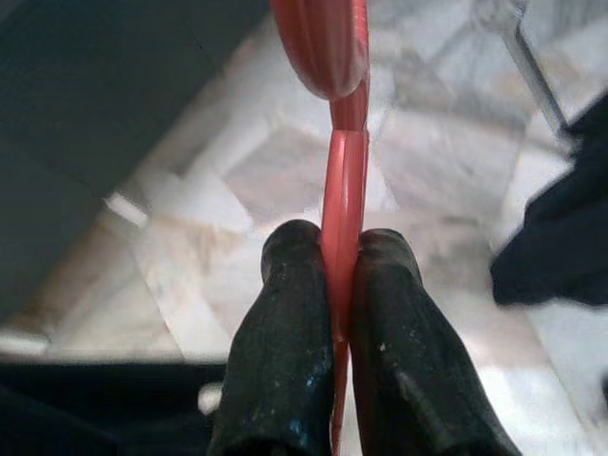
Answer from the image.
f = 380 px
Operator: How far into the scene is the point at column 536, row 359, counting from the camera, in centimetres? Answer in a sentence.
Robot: The depth of the point at column 536, row 359 is 63.0 cm.
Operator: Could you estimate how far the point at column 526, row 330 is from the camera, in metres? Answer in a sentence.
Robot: Along the camera's viewing axis, the point at column 526, row 330 is 0.652 m out.
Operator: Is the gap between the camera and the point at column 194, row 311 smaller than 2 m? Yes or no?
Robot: Yes
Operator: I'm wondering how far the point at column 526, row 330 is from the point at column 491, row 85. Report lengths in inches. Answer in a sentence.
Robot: Taking depth into account, the point at column 491, row 85 and the point at column 526, row 330 are 21.0 in apart.
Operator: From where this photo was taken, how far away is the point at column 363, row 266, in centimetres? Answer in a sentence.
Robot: The distance from the camera to the point at column 363, row 266 is 8.0 cm.
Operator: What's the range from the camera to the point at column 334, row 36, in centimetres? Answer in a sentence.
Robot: The camera sees the point at column 334, row 36 at a depth of 6.2 cm.
